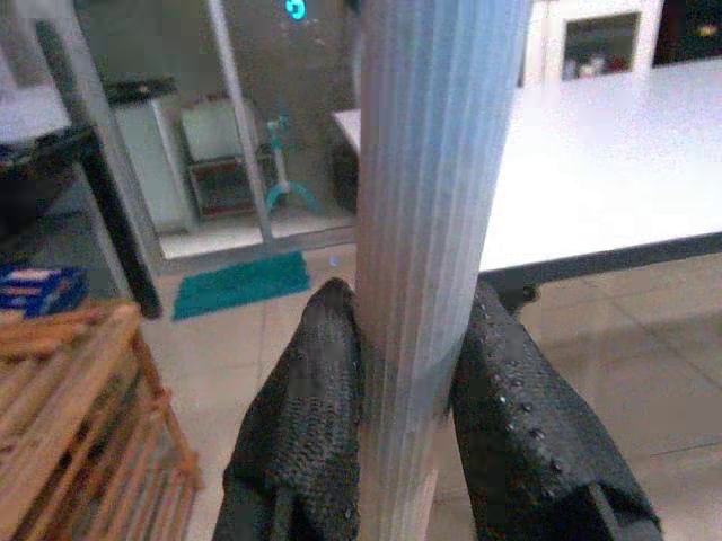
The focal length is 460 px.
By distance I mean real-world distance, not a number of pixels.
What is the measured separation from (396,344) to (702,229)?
337 mm

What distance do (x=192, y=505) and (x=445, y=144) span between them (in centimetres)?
109.8

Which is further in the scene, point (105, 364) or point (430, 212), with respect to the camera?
point (105, 364)

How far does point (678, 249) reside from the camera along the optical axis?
0.314 meters

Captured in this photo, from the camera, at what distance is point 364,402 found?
8.9cm

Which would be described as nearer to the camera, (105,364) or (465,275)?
(465,275)

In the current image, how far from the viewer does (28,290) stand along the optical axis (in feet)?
3.006

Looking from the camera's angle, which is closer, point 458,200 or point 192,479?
point 458,200

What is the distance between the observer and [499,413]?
0.200ft

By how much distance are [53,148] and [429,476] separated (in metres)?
1.323

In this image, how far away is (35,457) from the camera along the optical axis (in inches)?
20.76

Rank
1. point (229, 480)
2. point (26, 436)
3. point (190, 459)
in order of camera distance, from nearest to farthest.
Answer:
point (229, 480) → point (26, 436) → point (190, 459)

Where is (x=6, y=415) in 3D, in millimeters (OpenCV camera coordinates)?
(-470, 196, 599)

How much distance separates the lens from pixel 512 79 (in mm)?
62

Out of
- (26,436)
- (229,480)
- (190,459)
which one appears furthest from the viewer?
(190,459)

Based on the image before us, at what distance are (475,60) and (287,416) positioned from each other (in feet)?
0.168

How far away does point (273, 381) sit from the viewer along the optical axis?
0.074m

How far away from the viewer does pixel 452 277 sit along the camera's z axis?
0.068 metres

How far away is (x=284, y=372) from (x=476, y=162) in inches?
1.67

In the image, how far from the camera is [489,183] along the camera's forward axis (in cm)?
6.6

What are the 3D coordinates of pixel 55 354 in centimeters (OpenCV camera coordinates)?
(-47.9, 13.6, 70.9)

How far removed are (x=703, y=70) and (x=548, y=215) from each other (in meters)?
0.714

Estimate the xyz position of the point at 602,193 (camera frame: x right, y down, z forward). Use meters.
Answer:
(0.213, -0.066, 0.394)
